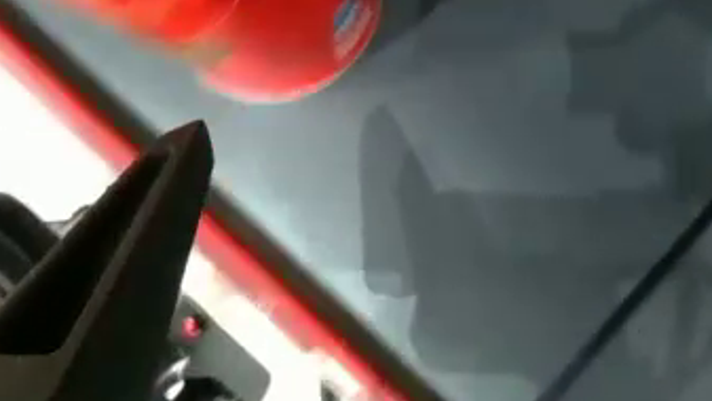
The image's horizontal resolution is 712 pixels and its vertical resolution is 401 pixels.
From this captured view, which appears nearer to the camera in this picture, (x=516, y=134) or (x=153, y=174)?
(x=153, y=174)

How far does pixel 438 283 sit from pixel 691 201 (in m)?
0.083

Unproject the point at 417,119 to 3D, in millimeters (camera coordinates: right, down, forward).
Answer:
(20, -25, 215)

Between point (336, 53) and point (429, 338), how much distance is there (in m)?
0.090

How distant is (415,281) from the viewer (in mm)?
213

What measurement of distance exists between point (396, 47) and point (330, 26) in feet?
0.129

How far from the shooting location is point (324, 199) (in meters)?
0.218

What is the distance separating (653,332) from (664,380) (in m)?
0.015

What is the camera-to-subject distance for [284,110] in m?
0.220

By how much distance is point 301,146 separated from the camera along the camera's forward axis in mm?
219

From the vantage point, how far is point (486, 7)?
215 mm

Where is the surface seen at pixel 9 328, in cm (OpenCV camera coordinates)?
(-3.9, 1.4, 8.4)

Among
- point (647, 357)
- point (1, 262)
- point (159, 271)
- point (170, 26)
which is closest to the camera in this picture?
point (159, 271)

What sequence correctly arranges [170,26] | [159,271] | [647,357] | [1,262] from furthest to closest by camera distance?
1. [1,262]
2. [647,357]
3. [170,26]
4. [159,271]

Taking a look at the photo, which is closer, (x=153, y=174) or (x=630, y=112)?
(x=153, y=174)

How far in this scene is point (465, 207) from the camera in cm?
21.2

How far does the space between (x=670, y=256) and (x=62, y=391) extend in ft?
0.594

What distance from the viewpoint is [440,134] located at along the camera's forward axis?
0.214 meters

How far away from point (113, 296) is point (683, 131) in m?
0.180

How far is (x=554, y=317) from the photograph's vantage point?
0.207 m

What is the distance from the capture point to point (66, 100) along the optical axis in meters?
0.226

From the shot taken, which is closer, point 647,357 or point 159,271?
point 159,271

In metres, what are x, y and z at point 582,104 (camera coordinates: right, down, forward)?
(0.071, -0.030, 0.210)
